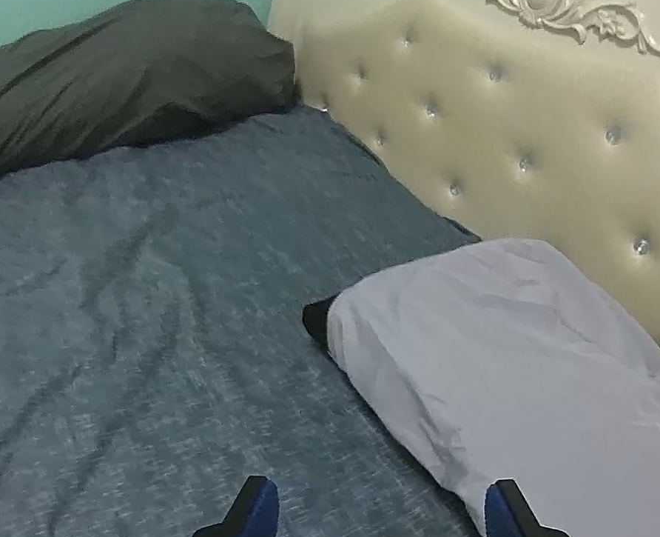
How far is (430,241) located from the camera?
2.098 ft

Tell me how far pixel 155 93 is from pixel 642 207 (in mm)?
790

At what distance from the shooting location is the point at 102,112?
2.345 ft

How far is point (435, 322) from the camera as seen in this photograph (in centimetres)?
35.3

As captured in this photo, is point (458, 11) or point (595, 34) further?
point (458, 11)

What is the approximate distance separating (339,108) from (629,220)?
0.616 metres

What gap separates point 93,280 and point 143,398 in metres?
0.191

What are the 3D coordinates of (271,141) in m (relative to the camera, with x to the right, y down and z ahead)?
(-0.111, -0.242, 0.829)

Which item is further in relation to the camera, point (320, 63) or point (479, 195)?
point (320, 63)

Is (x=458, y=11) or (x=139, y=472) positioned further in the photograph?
(x=458, y=11)

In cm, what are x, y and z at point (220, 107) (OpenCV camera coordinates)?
(-21.5, -32.1, 83.4)

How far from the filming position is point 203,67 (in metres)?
0.785

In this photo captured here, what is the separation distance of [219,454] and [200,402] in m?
0.058

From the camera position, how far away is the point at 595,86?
0.470m

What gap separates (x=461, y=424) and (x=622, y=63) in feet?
1.586

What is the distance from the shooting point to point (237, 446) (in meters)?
0.351

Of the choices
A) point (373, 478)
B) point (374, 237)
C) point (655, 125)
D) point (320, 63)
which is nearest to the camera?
point (373, 478)

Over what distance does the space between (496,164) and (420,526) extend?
0.500 metres

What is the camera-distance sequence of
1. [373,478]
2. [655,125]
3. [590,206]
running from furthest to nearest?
[590,206]
[655,125]
[373,478]

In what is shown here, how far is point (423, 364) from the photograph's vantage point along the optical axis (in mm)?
324

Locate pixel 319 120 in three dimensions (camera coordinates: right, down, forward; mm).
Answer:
(-27, -307, 905)

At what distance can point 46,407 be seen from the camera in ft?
1.137

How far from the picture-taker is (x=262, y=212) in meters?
0.648
